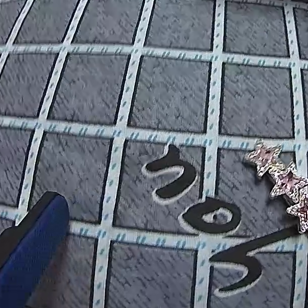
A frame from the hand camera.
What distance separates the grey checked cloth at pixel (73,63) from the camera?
0.147 m
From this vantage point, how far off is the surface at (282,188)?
0.119 m
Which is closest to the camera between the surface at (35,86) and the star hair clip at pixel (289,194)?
the star hair clip at pixel (289,194)
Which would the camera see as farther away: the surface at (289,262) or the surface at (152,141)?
the surface at (152,141)
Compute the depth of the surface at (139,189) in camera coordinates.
0.126 m
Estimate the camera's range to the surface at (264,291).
0.108 m
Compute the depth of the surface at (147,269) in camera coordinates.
0.116 m
